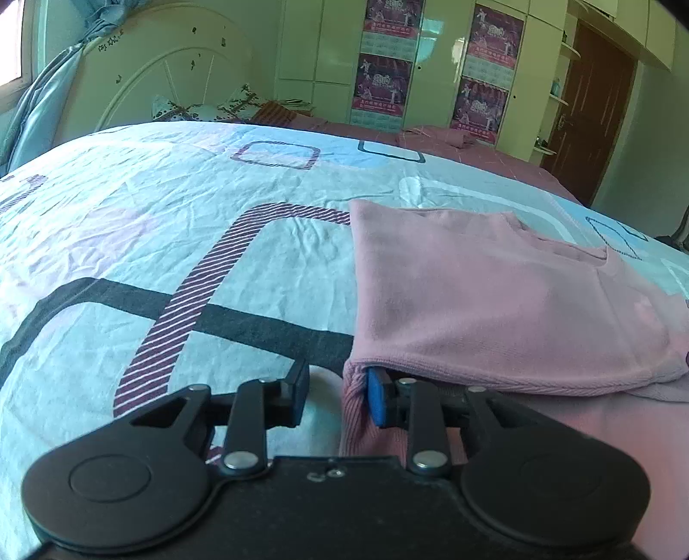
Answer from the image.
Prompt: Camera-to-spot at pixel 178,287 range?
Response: It's 18.9 cm away.

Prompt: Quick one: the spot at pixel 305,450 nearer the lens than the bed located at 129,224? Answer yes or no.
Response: yes

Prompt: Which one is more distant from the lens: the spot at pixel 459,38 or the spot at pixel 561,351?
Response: The spot at pixel 459,38, I'd say.

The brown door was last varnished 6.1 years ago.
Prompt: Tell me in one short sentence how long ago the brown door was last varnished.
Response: The brown door was last varnished 6.1 years ago.

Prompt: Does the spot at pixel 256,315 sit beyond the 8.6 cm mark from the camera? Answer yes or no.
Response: yes

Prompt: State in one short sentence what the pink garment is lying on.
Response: The pink garment is lying on a bed with a patterned light blue sheet.

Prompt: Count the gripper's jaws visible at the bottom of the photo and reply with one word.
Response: Two

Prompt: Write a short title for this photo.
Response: Gripper reaching for folded clothing

